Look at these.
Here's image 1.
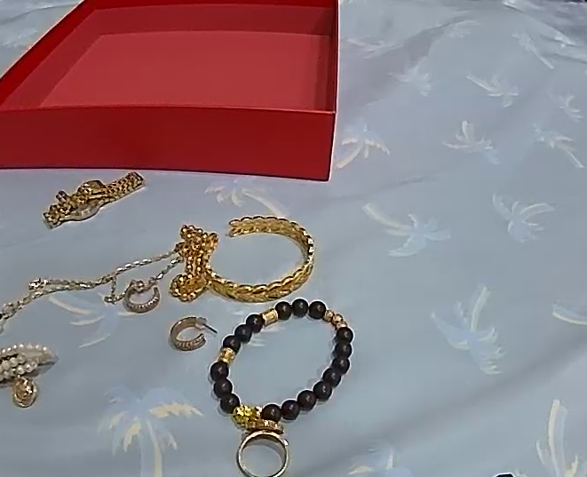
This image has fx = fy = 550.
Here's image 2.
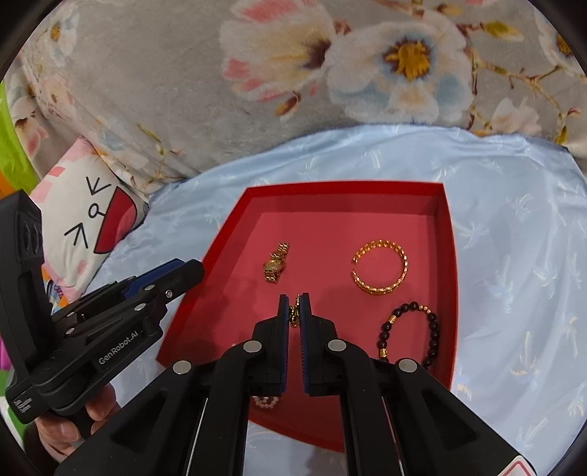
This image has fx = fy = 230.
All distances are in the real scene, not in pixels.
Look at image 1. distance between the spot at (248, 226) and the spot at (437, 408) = 14.4 cm
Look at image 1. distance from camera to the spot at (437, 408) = 22.6 cm
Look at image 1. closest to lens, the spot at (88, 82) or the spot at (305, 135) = the spot at (305, 135)
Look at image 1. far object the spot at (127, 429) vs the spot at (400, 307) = the spot at (400, 307)
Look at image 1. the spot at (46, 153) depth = 34.2 cm
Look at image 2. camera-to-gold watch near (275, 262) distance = 24.9 cm
